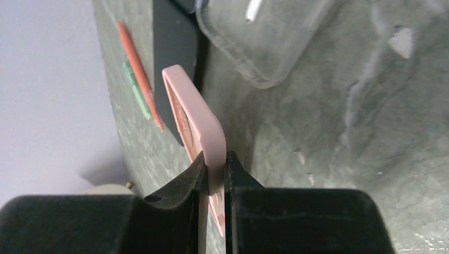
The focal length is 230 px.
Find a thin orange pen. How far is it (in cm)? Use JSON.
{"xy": [131, 53], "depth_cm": 28.2}
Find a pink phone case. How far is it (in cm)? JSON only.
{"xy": [200, 129], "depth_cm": 10.6}
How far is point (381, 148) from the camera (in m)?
0.101
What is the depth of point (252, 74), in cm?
14.0
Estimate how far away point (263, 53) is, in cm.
13.3
